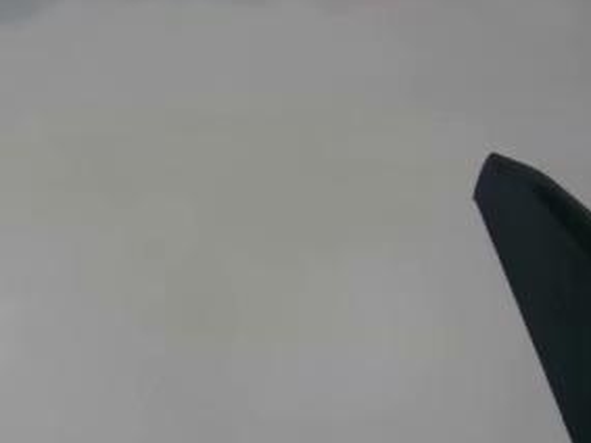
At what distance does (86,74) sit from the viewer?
381 mm

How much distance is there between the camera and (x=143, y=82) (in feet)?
1.247

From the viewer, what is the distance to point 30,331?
0.836 ft

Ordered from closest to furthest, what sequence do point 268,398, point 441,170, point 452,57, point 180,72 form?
point 268,398 → point 441,170 → point 180,72 → point 452,57

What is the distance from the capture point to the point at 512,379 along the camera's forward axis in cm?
27.4

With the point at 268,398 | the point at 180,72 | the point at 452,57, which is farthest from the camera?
the point at 452,57

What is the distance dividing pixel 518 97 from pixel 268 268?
198 millimetres

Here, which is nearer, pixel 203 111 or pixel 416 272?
pixel 416 272

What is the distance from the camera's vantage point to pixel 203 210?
1.035 feet

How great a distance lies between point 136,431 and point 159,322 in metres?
0.047

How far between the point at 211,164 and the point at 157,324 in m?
0.101

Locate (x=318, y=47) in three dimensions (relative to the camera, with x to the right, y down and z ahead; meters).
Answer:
(0.013, -0.108, 0.427)

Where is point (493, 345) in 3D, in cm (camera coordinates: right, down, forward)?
(7.4, 4.8, 28.4)

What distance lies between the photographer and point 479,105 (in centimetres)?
39.9

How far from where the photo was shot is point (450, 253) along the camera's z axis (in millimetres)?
316

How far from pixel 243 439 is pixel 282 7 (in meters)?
0.311

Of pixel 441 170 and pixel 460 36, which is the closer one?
pixel 441 170

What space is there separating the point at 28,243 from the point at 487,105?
260 mm

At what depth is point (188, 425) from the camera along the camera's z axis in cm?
24.0

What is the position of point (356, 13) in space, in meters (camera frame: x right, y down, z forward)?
(0.038, -0.139, 0.462)

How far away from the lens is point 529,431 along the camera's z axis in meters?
0.260
